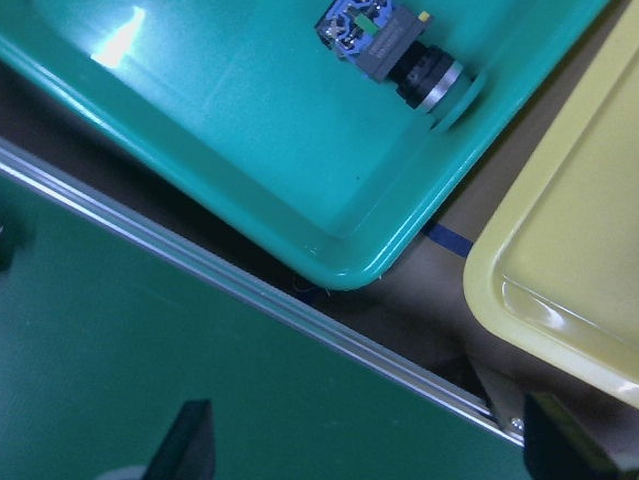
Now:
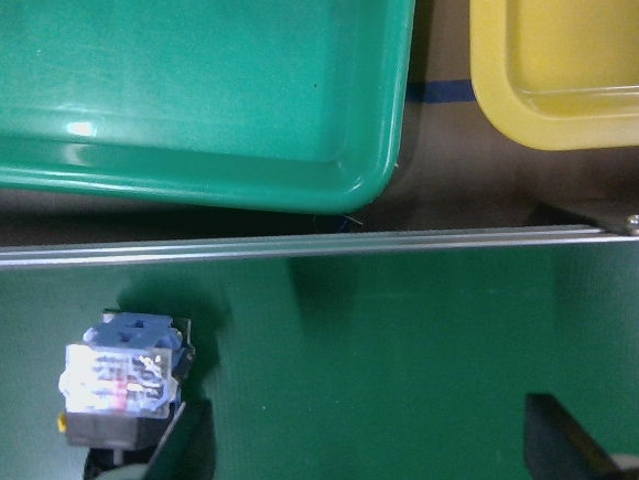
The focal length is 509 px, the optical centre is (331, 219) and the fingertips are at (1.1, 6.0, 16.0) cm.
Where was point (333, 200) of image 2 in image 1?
[319, 275]
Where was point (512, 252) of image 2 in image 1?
[407, 394]
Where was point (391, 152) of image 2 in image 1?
[382, 267]
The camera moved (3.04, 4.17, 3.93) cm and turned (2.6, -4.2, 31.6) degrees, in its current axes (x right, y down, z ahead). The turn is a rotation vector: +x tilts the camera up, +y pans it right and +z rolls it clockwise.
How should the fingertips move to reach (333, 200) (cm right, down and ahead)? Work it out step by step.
Same point in image 1: (319, 275)
Lens distortion: small
Corrected for the turn = (319, 275) rotated by (-2.6, 4.2, -31.6) degrees = (392, 285)
Disparity in y = 285 - 200 = 85 px
Pixels from centre = 285 - 219 = 66 px
Depth = (focal length * move down - pixels from centre * move ahead) / disparity = (509 * 4.17 - 66 * 3.93) / 85 = (2122.53 - 259.38) / 85 = 1863.15 / 85 = 21.9 cm
Right of the camera = (x - centre x) * depth / focal length = (333 - 331) * 21.9 / 509 = 0.1 cm
Down from the camera = (y - centre y) * depth / focal length = (200 - 219) * 21.9 / 509 = -0.8 cm
Offset = (right, down, depth) - fingertips = (0.1, -0.8, 21.9) - (1.1, 6.0, 16.0) = (-1.0, -6.8, 5.9) cm
Would the fingertips close on that exact spot? no
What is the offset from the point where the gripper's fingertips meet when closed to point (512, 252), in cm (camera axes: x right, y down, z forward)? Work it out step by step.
Same point in image 1: (407, 394)
Lens distortion: small
Corrected for the turn = (407, 394) rotated by (-2.6, 4.2, -31.6) degrees = (535, 344)
Disparity in y = 344 - 252 = 92 px
Pixels from centre = 344 - 219 = 125 px
Depth = (focal length * move down - pixels from centre * move ahead) / disparity = (509 * 4.17 - 125 * 3.93) / 92 = (2122.53 - 491.25) / 92 = 1631.28 / 92 = 17.7 cm
Right of the camera = (x - centre x) * depth / focal length = (512 - 331) * 17.7 / 509 = 6.3 cm
Down from the camera = (y - centre y) * depth / focal length = (252 - 219) * 17.7 / 509 = 1.1 cm
Offset = (right, down, depth) - fingertips = (6.3, 1.1, 17.7) - (1.1, 6.0, 16.0) = (5.2, -4.9, 1.7) cm
Would the fingertips close on that exact spot? no
